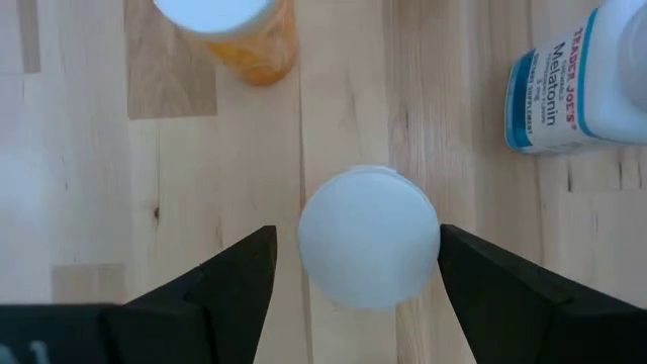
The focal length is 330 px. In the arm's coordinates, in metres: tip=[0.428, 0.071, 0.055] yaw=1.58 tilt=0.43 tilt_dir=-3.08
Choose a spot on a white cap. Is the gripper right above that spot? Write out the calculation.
White cap: pixel (369, 228)
Where the gripper would land: (360, 240)
Gap right in the picture ≈ 0.003 m
Gap up in the picture ≈ 0.004 m
Picture right, in the arm's axes = (cos(yaw), sin(yaw)) = (cos(1.58), sin(1.58)) = (-0.009, 1.000)
Picture up, in the arm's axes = (-sin(yaw), cos(yaw)) = (-1.000, -0.009)
Move = gap right × picture right + gap up × picture up = 0.003 × (-0.009, 1.000) + 0.004 × (-1.000, -0.009) = (-0.004, 0.003) m
New position = tip + move = (0.428, 0.071) + (-0.004, 0.003) = (0.424, 0.074) m
Length of the move = √((-0.004)² + 0.003²) = 0.005 m
Lined up (within 0.02 m)? 0.005 < 0.02, so yes
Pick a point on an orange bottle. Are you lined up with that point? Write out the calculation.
Orange bottle: pixel (246, 28)
Where the gripper would land: (360, 240)
Gap right in the picture ≈ -0.035 m
Gap up in the picture ≈ 0.066 m
Picture right, in the arm's axes = (cos(yaw), sin(yaw)) = (cos(1.58), sin(1.58)) = (-0.009, 1.000)
Picture up, in the arm's axes = (-sin(yaw), cos(yaw)) = (-1.000, -0.009)
Move = gap right × picture right + gap up × picture up = -0.035 × (-0.009, 1.000) + 0.066 × (-1.000, -0.009) = (-0.066, -0.036) m
New position = tip + move = (0.428, 0.071) + (-0.066, -0.036) = (0.362, 0.035) m
Length of the move = √((-0.066)² + (-0.036)²) = 0.075 m
Lined up (within 0.02 m)? 0.075 ≥ 0.02, so no
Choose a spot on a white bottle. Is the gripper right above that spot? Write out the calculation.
White bottle: pixel (576, 100)
Where the gripper would land: (360, 240)
Gap right in the picture ≈ 0.080 m
Gap up in the picture ≈ 0.049 m
Picture right, in the arm's axes = (cos(yaw), sin(yaw)) = (cos(1.58), sin(1.58)) = (-0.009, 1.000)
Picture up, in the arm's axes = (-sin(yaw), cos(yaw)) = (-1.000, -0.009)
Move = gap right × picture right + gap up × picture up = 0.080 × (-0.009, 1.000) + 0.049 × (-1.000, -0.009) = (-0.050, 0.080) m
New position = tip + move = (0.428, 0.071) + (-0.050, 0.080) = (0.378, 0.151) m
Length of the move = √((-0.050)² + 0.080²) = 0.094 m
Lined up (within 0.02 m)? 0.094 ≥ 0.02, so no
